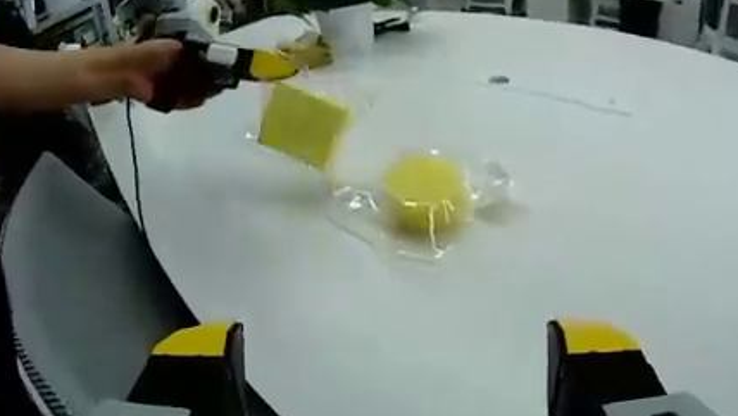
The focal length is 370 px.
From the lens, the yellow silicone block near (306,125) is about 36.6 cm away.
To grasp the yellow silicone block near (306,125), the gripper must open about 8.2 cm.
